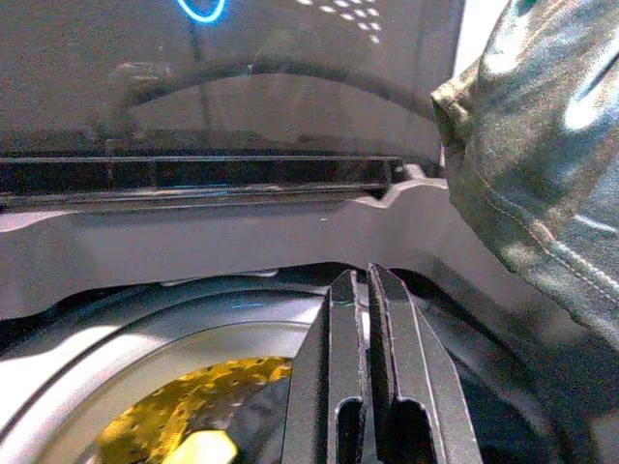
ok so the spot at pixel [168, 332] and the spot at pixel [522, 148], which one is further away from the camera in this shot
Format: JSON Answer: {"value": "spot at pixel [168, 332]"}
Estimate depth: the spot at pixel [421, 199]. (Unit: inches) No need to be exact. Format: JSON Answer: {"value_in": 13}
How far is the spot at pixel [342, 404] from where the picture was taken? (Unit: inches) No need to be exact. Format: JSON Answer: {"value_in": 3}
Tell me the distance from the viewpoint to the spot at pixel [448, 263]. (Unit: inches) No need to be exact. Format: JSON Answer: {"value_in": 13}
